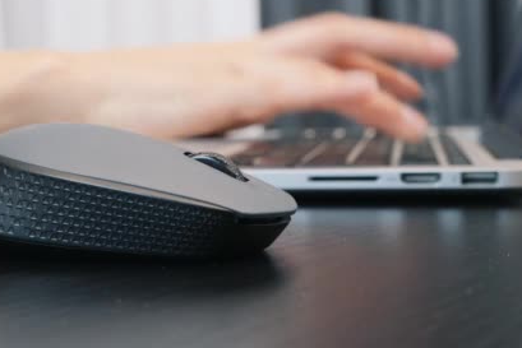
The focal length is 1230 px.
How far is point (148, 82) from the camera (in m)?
0.526
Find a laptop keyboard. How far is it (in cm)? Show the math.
Pixel: (350, 149)
Endpoints: (232, 157), (462, 152)
Apparent size = sqrt((462 - 232)^2 + (157 - 152)^2) = 230 px
Physical size: about 9.2 cm
Depth = focal length * physical size / apparent size = 1230 * 9.2 / 230 = 49.2 cm
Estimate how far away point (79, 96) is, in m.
0.492
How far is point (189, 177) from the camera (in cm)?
33.0
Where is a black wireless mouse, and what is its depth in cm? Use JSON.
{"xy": [112, 195], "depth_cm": 32.5}
